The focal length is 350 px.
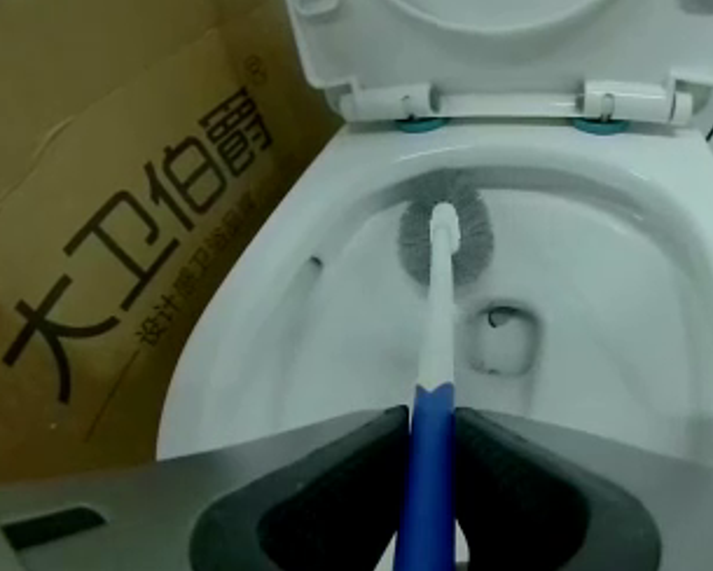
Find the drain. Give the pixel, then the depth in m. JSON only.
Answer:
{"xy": [499, 335], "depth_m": 0.423}

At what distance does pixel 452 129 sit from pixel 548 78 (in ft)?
0.31

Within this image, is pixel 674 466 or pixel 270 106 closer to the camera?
pixel 674 466

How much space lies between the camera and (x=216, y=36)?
305 mm

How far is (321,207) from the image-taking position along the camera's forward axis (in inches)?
11.00

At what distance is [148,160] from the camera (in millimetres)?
283

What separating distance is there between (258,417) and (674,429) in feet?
0.84

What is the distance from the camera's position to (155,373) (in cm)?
31.2

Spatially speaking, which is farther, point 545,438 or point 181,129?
point 181,129

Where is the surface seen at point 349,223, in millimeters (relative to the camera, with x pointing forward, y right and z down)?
(307, -7, -54)

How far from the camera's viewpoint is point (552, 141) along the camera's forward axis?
0.24 meters

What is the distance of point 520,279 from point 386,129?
200 millimetres

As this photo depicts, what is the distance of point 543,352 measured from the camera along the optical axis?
1.039 feet

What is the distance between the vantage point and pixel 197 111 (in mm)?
313

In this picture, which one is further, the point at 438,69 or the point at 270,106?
the point at 270,106

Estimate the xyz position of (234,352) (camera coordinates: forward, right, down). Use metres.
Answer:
(0.219, -0.075, 0.041)

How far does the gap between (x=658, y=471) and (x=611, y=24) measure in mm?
269

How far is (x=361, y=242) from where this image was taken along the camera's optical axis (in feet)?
1.06
